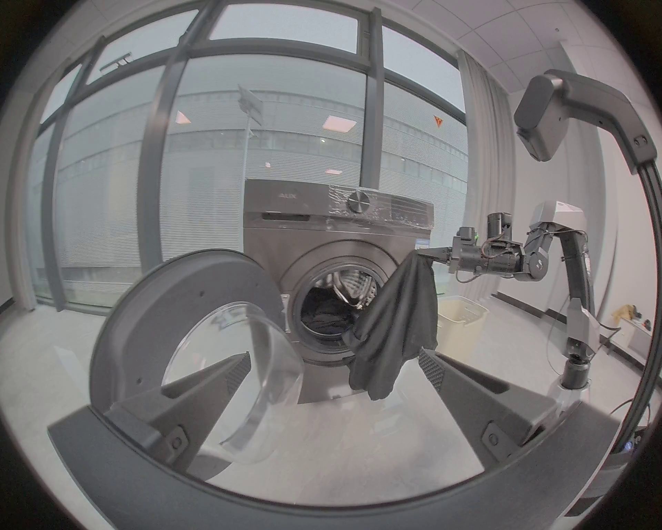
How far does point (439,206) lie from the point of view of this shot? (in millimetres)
1450
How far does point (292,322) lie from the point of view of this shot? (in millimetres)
525
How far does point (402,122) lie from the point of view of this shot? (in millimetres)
1143
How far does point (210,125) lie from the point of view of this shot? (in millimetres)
841
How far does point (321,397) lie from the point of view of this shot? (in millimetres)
646
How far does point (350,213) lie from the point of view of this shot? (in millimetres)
464
